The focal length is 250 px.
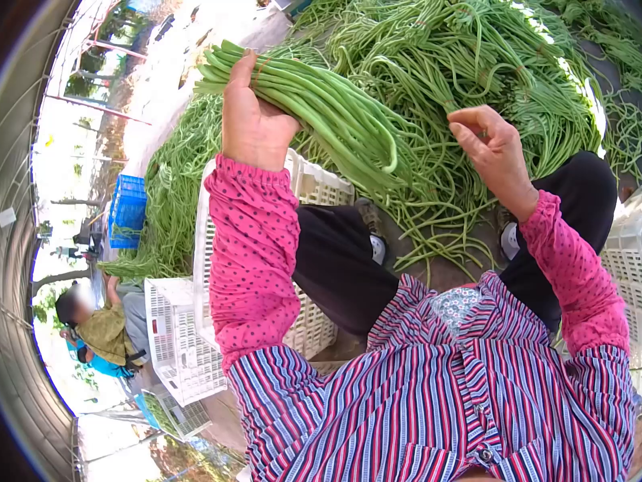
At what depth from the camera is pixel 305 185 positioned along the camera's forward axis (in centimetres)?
56.4

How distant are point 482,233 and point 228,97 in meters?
0.722

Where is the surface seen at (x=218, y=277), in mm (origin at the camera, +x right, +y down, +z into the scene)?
(-109, 38, 245)

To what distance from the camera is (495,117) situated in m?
0.183

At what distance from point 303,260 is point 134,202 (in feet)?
6.755

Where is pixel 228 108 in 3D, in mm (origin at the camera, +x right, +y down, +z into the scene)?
(-82, -112, 180)

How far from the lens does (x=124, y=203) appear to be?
160.7cm

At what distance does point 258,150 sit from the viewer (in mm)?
194

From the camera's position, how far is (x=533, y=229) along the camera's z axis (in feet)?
0.615

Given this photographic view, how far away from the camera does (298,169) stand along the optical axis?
0.538 meters

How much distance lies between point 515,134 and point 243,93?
26.6cm

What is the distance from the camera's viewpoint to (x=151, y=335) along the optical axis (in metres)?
1.094

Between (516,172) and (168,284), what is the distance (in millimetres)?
1378

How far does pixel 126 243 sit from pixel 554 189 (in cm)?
277.4

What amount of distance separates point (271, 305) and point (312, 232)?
0.486 ft

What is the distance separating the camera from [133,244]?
6.185ft

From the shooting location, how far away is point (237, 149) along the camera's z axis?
18.8 cm

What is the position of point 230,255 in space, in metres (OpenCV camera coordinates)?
(-0.088, 0.014, 0.230)
